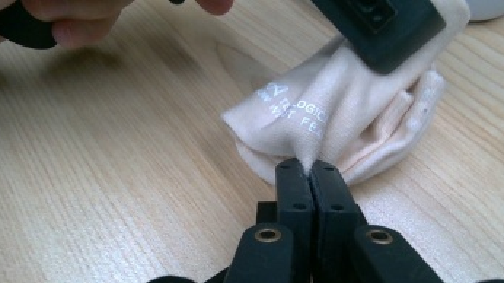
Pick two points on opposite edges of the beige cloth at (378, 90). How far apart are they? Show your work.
Actual size ≈ 7.5 cm
Edges: (258, 172), (445, 46)
Size in the image = √((445 − 258)² + (172 − 46)²) = 225 px
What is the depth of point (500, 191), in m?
0.115
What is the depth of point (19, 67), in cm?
15.2
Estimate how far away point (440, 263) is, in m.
0.104
